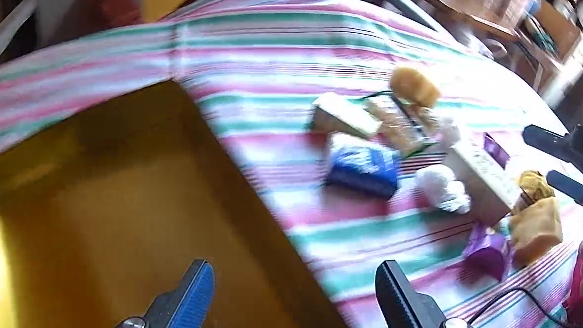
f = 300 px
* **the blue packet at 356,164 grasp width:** 3 inches
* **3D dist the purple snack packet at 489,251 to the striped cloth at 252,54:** 16 inches
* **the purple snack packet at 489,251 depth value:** 10 inches
